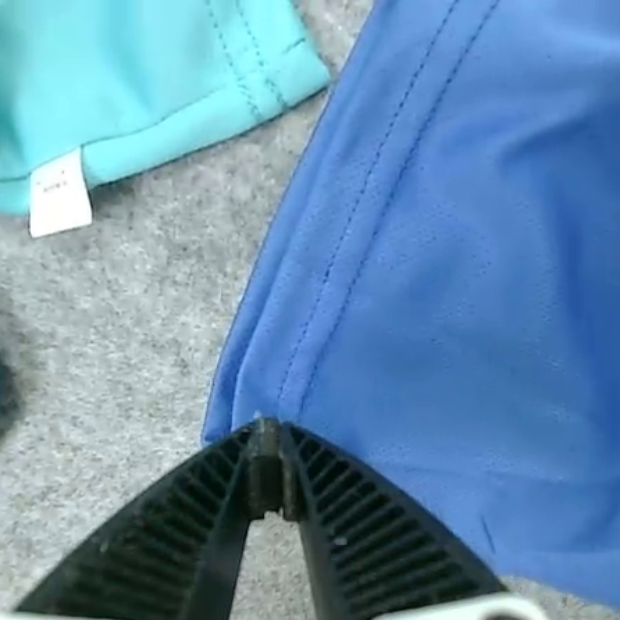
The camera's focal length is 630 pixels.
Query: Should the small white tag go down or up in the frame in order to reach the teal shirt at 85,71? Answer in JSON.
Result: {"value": "up"}
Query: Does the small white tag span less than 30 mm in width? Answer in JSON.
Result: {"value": true}
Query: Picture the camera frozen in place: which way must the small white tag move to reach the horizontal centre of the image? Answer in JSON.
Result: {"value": "right"}
